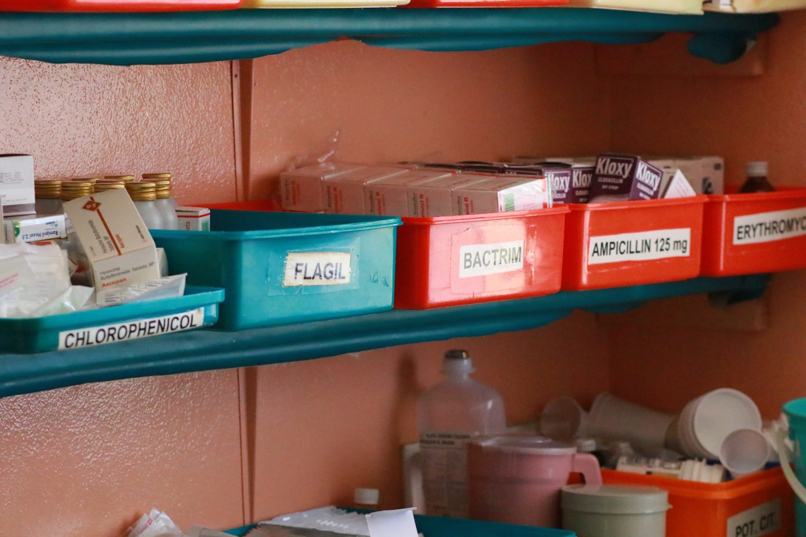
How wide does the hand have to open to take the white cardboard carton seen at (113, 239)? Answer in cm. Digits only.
6.6
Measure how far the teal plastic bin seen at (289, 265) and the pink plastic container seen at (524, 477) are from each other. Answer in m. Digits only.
0.546
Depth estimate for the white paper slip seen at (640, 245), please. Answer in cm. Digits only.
215.7
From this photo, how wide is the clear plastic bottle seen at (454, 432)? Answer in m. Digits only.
0.115
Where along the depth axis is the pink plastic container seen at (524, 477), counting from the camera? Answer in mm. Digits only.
2211
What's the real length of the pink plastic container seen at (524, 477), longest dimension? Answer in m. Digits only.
0.169
